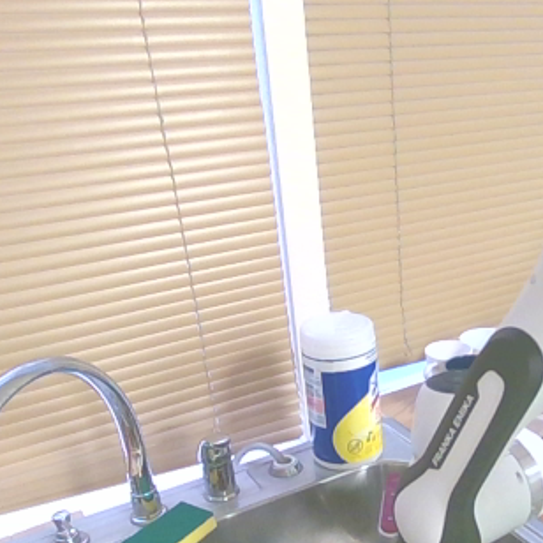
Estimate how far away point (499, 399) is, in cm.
56.6
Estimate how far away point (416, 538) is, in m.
0.651
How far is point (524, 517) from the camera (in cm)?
67.5
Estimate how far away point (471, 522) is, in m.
0.618
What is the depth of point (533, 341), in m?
0.549
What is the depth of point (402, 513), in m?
0.664
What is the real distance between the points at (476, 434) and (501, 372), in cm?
6.2
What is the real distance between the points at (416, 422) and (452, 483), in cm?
14.3
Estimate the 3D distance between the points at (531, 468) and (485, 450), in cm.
11.9
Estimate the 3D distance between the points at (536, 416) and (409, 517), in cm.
16.5
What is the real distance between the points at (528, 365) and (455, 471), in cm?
12.4
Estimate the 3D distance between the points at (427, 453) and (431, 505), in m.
0.120
